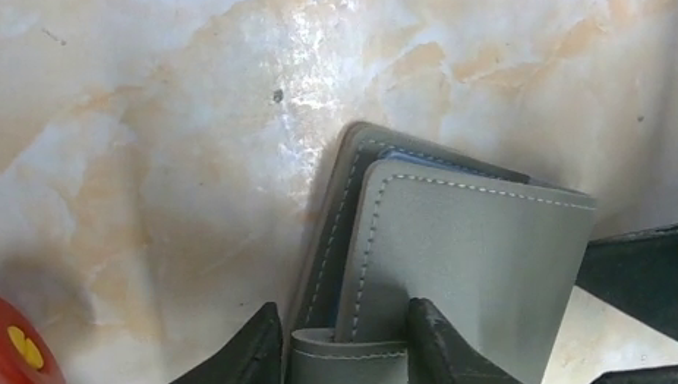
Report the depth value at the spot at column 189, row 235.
It's roughly 13.9 cm from the lens.
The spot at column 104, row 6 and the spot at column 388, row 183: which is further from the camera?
The farther one is the spot at column 388, row 183.
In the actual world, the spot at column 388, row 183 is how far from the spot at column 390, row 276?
Looks like 2.2 cm.
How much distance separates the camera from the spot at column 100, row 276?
The depth is 13.3 cm.
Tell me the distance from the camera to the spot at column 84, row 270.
Depth: 13.1 cm.
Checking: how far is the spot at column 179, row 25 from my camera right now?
Somewhere near 12.6 cm.
